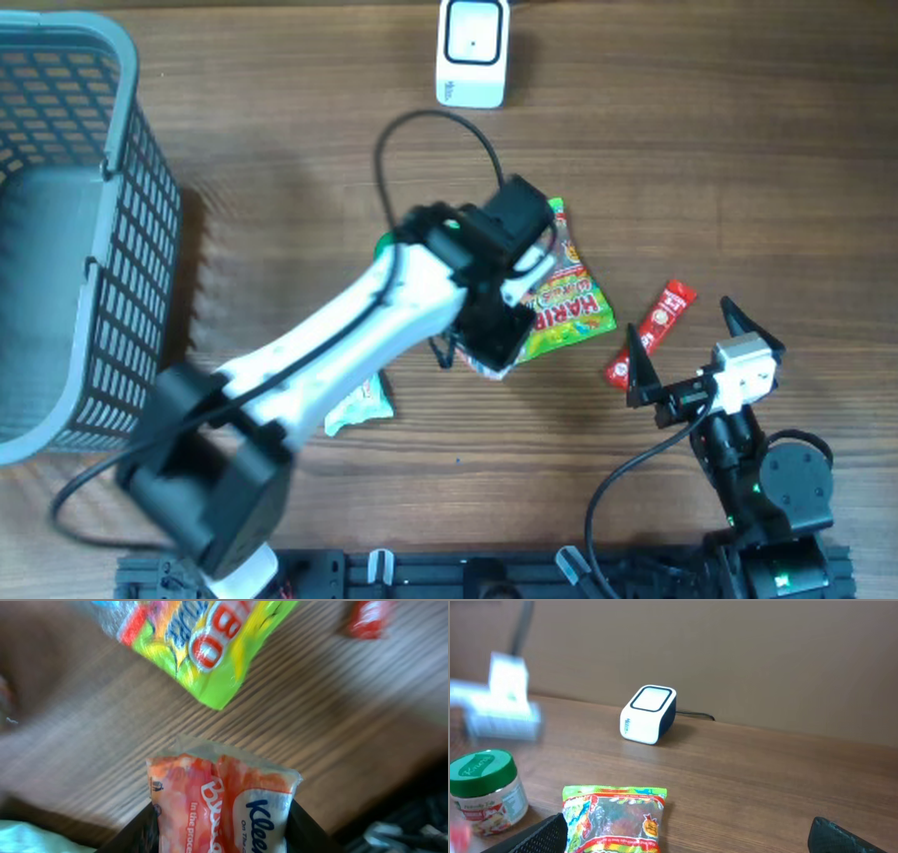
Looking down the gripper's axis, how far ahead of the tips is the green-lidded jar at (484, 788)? 151 millimetres
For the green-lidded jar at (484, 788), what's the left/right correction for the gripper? left: 223 millimetres
